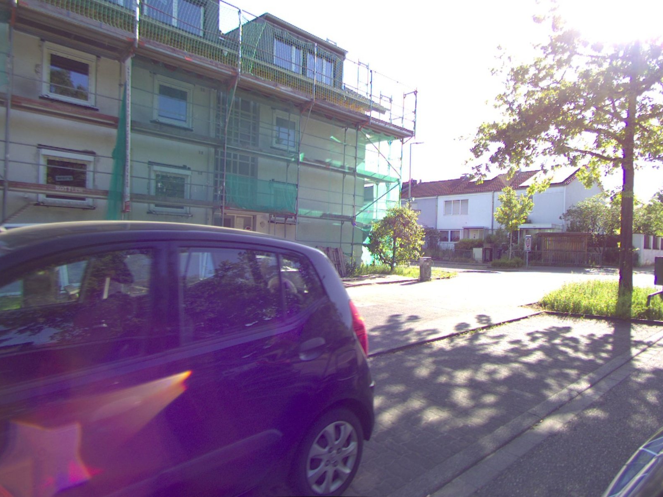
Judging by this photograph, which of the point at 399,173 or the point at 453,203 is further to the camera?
the point at 453,203

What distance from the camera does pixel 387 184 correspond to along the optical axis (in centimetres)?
1886

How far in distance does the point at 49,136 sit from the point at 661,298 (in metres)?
15.5

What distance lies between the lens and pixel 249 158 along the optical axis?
15.2 meters

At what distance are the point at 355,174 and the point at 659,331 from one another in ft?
43.3

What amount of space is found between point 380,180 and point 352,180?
48.5 inches

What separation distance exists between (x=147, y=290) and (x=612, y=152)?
14.5 meters

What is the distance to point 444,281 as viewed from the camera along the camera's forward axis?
1391 cm

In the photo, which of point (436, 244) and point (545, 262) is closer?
point (545, 262)

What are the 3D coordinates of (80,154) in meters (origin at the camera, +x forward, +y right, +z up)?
(11.34, -7.03, 2.54)

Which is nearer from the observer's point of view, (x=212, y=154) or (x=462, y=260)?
(x=212, y=154)

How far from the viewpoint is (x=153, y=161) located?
11914mm

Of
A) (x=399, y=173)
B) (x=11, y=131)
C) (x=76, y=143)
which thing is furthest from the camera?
(x=399, y=173)

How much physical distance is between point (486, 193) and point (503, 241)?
830 centimetres

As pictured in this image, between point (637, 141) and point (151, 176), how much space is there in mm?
13407

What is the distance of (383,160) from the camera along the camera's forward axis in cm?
1855

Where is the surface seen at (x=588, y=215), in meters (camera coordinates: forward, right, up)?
(28.10, 17.34, 2.13)

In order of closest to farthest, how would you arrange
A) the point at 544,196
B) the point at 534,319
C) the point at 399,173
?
the point at 534,319 → the point at 399,173 → the point at 544,196

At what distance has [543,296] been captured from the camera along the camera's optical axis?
10.2m

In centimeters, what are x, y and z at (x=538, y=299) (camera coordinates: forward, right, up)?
(1030, 513, -120)

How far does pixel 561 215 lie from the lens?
33.3 meters

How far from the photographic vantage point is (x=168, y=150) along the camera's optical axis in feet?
42.9

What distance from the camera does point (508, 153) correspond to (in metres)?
12.1
